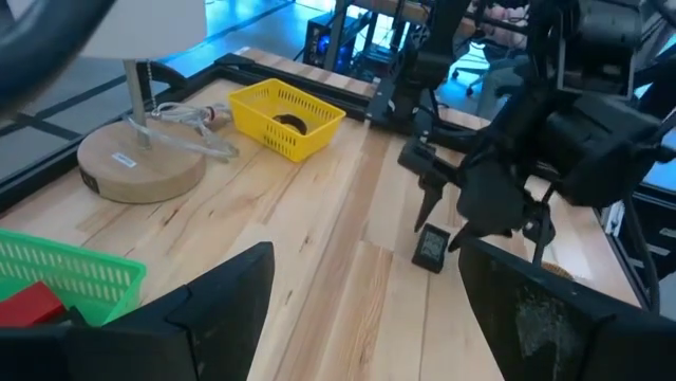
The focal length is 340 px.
how far forward along the gripper's axis is the red block relative to the finger tips
(A) 250 mm
(B) 127 mm
(C) 64 mm
-> B
Sideways distance, fingertips to the red block?
(A) left 256 mm
(B) right 256 mm
-> A
Using the camera on the wrist, should the hand be nudged up or down to point right at the red block?
(A) down
(B) up
-> A
